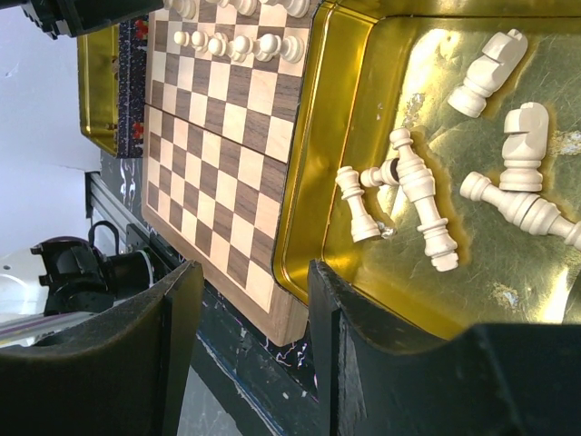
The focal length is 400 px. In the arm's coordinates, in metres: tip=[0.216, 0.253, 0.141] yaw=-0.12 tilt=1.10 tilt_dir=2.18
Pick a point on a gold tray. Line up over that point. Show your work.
Gold tray: pixel (391, 58)
Going straight down, the gripper lands at: (416, 236)
Gap right in the picture ≈ -0.025 m
Gap up in the picture ≈ 0.100 m
Picture right, in the arm's axes = (cos(yaw), sin(yaw)) = (cos(-0.12), sin(-0.12)) = (0.993, -0.120)
Picture up, in the arm's axes = (-sin(yaw), cos(yaw)) = (0.120, 0.993)
Move = gap right * picture right + gap up * picture up = -0.025 * (0.993, -0.120) + 0.100 * (0.120, 0.993) = (-0.013, 0.102) m
Goal = tip + move = (0.216, 0.253) + (-0.013, 0.102) = (0.203, 0.355) m
Distance to move = sqrt((-0.013)^2 + 0.102^2) = 0.103 m
Lined up before moving (within 0.02 m)? 0.103 >= 0.02, so no
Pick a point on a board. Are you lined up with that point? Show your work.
Board: pixel (222, 104)
Going straight down, the gripper lands at: (416, 236)
Gap right in the picture ≈ -0.176 m
Gap up in the picture ≈ 0.091 m
Picture right, in the arm's axes = (cos(yaw), sin(yaw)) = (cos(-0.12), sin(-0.12)) = (0.993, -0.120)
Picture up, in the arm's axes = (-sin(yaw), cos(yaw)) = (0.120, 0.993)
Move = gap right * picture right + gap up * picture up = -0.176 * (0.993, -0.120) + 0.091 * (0.120, 0.993) = (-0.164, 0.111) m
Goal = tip + move = (0.216, 0.253) + (-0.164, 0.111) = (0.052, 0.364) m
Distance to move = sqrt((-0.164)^2 + 0.111^2) = 0.198 m
Lined up (within 0.02 m)? 0.198 >= 0.02, so no
